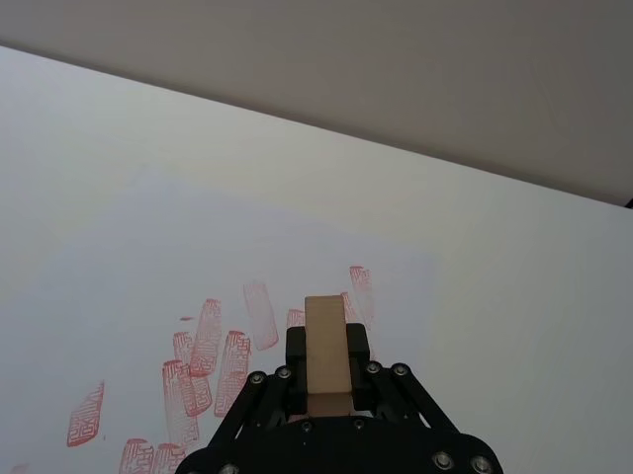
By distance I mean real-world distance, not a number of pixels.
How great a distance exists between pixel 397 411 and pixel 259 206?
167mm

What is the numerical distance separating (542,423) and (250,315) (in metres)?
0.16

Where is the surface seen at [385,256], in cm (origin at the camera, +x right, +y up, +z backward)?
(4.5, -1.2, -24.8)

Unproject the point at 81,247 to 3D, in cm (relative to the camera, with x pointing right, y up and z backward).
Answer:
(-14.3, -0.6, -23.9)

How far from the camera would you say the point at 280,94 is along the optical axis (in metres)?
0.33

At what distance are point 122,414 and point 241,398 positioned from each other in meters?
0.08

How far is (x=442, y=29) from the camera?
25.1 cm

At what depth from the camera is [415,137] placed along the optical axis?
1.027 feet

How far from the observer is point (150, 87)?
1.152 feet

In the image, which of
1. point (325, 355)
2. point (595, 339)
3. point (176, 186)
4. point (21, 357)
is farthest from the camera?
point (176, 186)

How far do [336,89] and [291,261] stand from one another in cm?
15.0

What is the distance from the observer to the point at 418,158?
30.8 centimetres

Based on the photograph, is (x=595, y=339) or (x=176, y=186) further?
(x=176, y=186)

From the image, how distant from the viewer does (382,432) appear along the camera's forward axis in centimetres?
11.7

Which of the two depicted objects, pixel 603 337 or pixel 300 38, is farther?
pixel 300 38

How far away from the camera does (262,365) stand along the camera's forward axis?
19.9 centimetres

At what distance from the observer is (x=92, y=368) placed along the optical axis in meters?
0.19

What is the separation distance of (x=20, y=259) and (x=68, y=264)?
3.0cm

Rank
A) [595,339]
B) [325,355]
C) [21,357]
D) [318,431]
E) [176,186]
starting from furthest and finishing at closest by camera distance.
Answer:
[176,186], [595,339], [21,357], [325,355], [318,431]

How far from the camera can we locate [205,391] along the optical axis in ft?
0.62

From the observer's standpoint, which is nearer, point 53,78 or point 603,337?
point 603,337

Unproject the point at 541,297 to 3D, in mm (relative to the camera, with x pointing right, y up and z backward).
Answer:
(138, -37, -235)

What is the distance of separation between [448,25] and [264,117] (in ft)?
0.51
